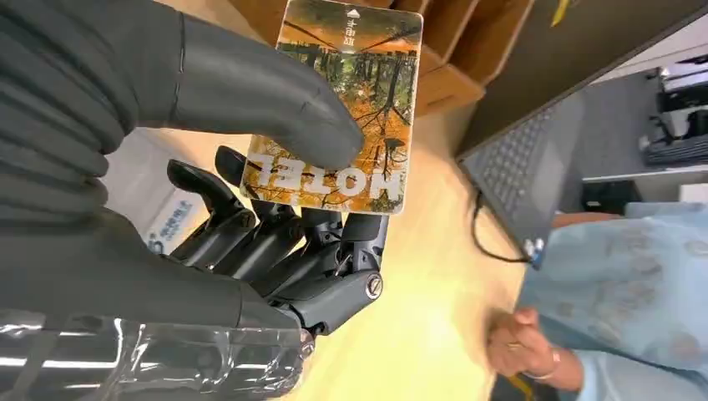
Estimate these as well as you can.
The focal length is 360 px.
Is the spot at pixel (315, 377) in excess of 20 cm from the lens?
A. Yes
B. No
A
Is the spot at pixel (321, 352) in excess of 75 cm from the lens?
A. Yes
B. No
B
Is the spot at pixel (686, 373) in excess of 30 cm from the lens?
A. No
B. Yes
B
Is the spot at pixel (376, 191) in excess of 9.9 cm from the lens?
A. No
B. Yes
B
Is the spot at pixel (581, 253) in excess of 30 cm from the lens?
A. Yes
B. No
A
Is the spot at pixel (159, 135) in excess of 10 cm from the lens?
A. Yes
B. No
A
